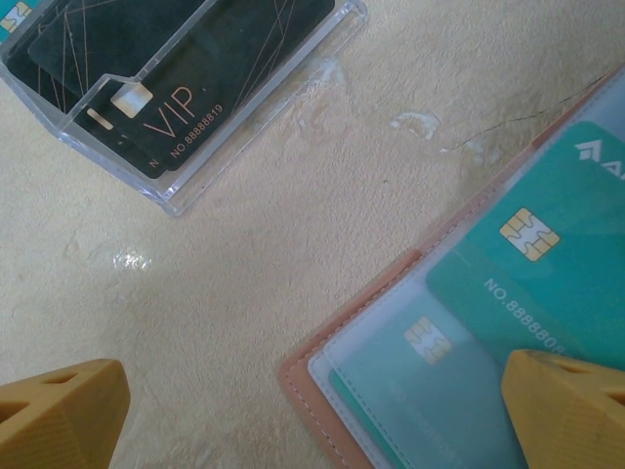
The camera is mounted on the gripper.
- Taking x to grow rightward, would the offset dx = x_centre - x_object for the teal credit card at pixel <532, 278> be positive or negative?
- negative
- For someone facing the lens head-on, which arm, left or right, would have to reach across their body to touch the teal credit card at pixel <532, 278>?
- right
